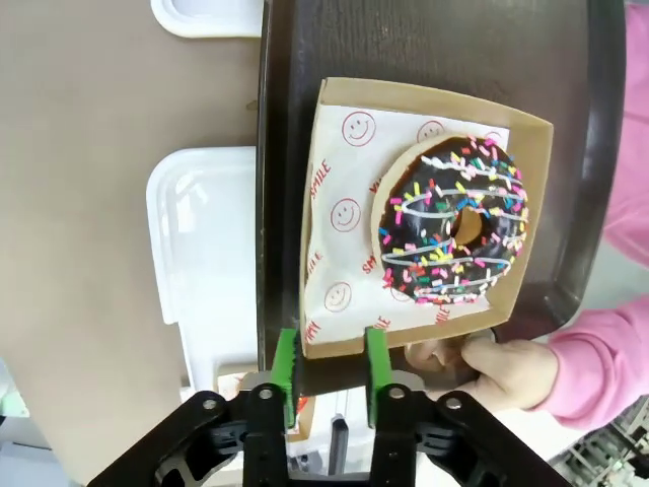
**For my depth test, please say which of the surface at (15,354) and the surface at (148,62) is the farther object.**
surface at (15,354)

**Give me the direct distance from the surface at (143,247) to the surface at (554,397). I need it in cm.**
41.7

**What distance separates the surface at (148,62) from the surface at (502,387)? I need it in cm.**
41.6

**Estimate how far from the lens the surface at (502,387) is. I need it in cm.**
24.5

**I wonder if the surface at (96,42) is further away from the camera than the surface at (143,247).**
no

